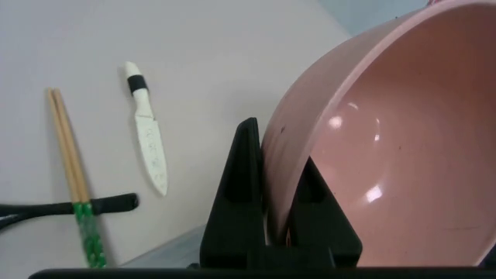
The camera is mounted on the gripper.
**Question:** open gripper how much for the white knife?
**Answer:** Looks like 1.0 inches.

**Question:** depth from camera for the white knife
**Answer:** Close to 13.1 inches.

**Question:** What depth would a depth sensor at the camera report for the handle at (122, 202)?
**Answer:** I'd estimate 10.7 inches.

